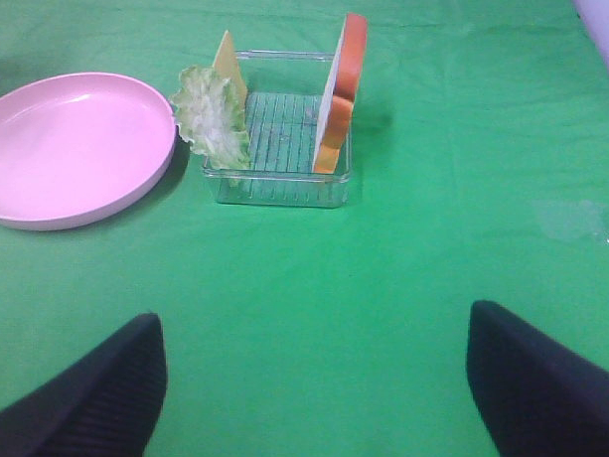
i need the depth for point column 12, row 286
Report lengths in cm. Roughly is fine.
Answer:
approx. 41 cm
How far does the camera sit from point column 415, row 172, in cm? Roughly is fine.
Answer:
approx. 49 cm
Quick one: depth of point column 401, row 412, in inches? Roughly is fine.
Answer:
approx. 14 in
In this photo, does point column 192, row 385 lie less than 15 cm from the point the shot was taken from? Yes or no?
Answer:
no
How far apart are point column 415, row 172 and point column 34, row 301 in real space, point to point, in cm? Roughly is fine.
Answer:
approx. 36 cm
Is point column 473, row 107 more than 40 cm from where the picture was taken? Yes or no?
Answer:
yes
